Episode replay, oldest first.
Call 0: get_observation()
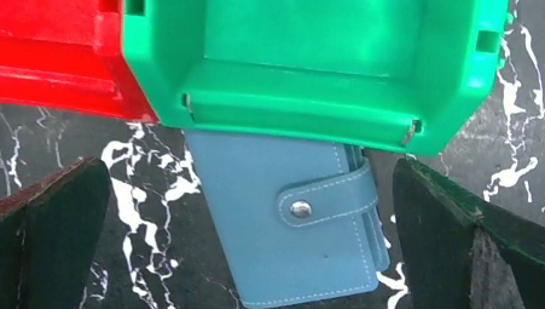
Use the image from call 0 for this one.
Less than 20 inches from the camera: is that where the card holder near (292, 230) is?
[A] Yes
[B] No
[A]
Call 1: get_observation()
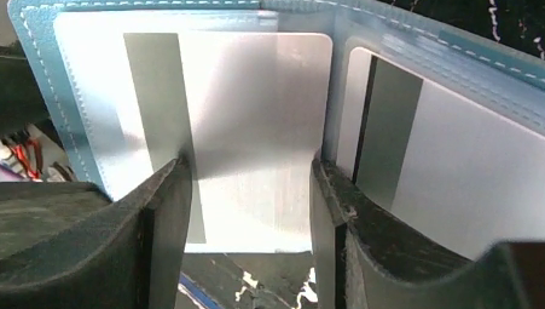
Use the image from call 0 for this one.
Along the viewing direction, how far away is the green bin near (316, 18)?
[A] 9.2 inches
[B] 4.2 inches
[A]
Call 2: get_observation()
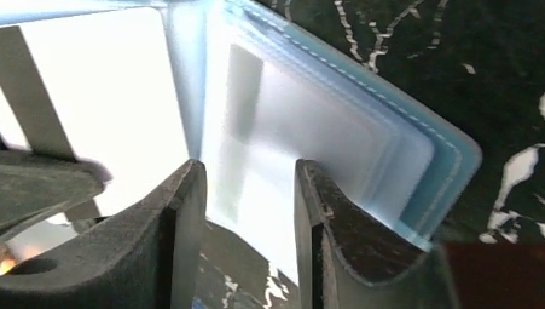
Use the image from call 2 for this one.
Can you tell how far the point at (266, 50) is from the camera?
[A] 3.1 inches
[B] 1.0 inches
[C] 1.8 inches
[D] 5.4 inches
[D]
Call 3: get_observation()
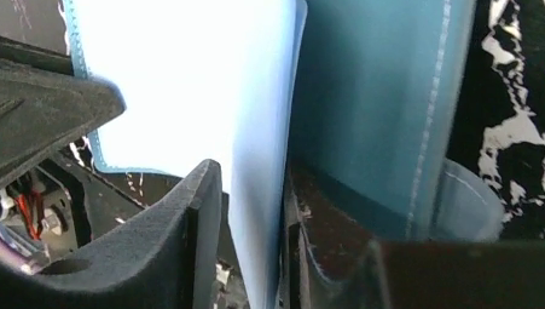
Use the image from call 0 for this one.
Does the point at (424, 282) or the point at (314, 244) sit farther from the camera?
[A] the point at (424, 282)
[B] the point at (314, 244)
[B]
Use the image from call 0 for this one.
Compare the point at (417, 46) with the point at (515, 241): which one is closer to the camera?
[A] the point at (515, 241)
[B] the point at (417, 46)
[A]
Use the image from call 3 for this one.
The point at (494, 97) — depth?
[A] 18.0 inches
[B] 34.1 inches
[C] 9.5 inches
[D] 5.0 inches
[D]
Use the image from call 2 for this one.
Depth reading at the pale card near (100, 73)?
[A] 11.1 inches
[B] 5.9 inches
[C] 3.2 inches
[B]
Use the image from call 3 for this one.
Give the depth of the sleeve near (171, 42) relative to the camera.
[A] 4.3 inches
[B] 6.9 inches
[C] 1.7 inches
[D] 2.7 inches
[B]
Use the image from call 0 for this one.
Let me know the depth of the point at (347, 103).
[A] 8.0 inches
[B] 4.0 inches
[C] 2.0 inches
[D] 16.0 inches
[A]
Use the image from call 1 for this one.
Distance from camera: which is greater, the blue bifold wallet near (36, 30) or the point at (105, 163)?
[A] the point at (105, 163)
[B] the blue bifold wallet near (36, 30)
[A]
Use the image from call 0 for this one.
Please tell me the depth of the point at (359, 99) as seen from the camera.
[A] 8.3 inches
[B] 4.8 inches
[A]
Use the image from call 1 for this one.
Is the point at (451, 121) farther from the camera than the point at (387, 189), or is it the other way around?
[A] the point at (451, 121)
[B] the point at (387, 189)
[B]
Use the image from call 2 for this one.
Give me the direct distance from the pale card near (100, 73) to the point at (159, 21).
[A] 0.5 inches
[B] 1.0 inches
[B]
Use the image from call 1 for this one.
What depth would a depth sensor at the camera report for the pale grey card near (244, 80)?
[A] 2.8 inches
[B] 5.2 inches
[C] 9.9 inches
[B]
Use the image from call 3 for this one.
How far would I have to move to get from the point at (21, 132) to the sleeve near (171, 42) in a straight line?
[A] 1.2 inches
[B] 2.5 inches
[B]
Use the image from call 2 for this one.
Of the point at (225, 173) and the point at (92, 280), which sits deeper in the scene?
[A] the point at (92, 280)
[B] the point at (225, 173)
[B]
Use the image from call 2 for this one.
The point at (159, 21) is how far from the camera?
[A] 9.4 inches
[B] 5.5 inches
[B]
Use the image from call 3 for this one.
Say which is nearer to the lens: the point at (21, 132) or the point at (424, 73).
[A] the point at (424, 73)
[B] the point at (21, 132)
[A]
